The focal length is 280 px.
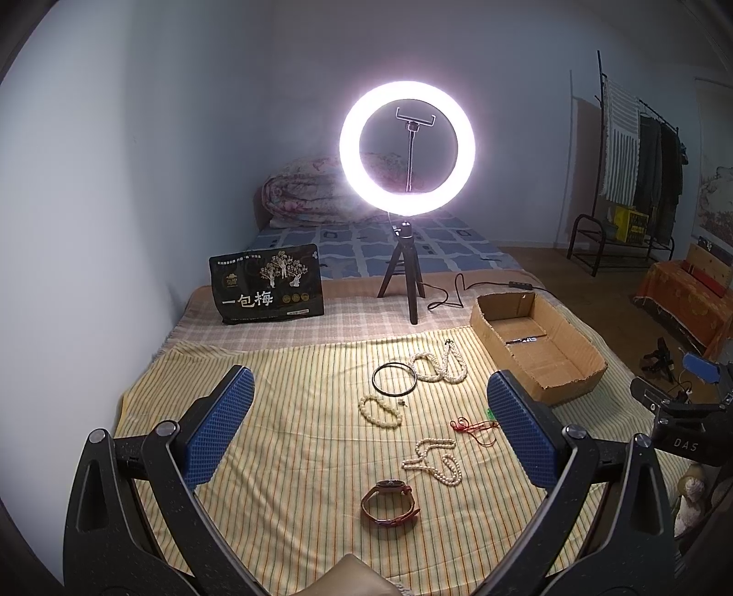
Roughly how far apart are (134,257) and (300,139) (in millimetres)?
1333

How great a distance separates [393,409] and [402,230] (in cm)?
34.2

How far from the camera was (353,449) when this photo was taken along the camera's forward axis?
0.321 m

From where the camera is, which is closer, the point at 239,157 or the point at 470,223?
the point at 239,157

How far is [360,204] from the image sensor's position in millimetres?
1261

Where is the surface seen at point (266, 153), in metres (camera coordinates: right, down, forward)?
(-0.546, -0.731, 1.327)

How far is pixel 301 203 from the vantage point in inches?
47.61

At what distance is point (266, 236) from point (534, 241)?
1.964 metres

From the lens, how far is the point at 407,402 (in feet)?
1.277

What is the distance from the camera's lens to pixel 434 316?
23.28 inches

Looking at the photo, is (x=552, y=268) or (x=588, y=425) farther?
(x=552, y=268)

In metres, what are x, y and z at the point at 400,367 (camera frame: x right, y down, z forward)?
(0.054, 0.130, 0.458)

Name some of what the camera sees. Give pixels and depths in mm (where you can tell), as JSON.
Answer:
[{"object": "black snack bag", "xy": [267, 284], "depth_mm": 557}, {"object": "black bangle", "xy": [393, 378]}, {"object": "green pendant", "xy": [474, 423], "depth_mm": 346}, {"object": "striped cloth", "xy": [298, 440], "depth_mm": 328}, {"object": "tripod", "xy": [409, 251], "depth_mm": 565}, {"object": "thick braided pearl strand", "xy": [437, 367]}]

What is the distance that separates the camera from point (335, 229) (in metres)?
1.226

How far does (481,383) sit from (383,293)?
0.328 m

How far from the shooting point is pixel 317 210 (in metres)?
1.238

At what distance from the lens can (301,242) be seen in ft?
3.500

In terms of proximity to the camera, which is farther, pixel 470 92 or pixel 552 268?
pixel 552 268
